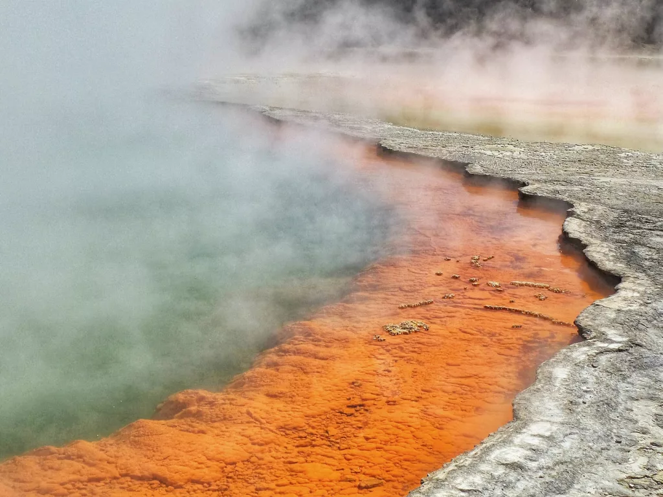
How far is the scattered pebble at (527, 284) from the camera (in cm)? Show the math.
Endpoints: (509, 282), (550, 286)
Actual size ~ 27.4 cm
Size in pixels = sqrt((550 - 509)**2 + (286 - 282)**2) = 41 px
Focal length ~ 580 px
Depth = focal length * actual size / size in pixels = 580 * 27.4 / 41 = 387.6 cm
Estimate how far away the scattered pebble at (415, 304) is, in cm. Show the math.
Endpoints: (398, 307), (433, 301)
Actual size ~ 23.0 cm
Size in pixels = sqrt((433 - 398)**2 + (307 - 301)**2) = 36 px
Depth = focal length * actual size / size in pixels = 580 * 23.0 / 36 = 370.6 cm
